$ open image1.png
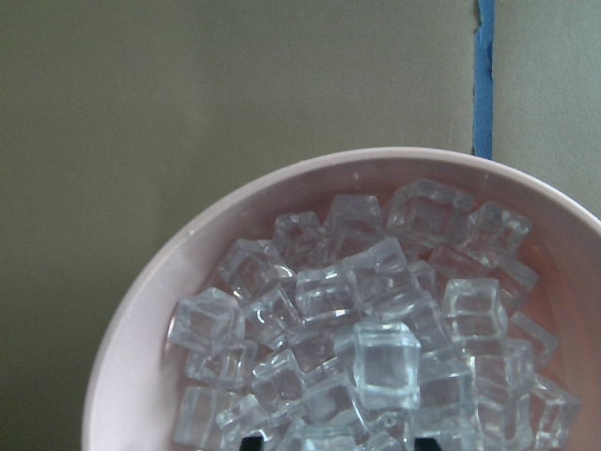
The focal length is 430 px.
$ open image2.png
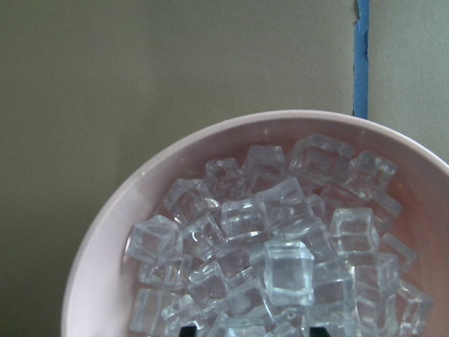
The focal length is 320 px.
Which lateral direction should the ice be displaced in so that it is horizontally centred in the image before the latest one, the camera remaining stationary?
Right.
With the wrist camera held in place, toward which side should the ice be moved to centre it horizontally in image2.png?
Right.
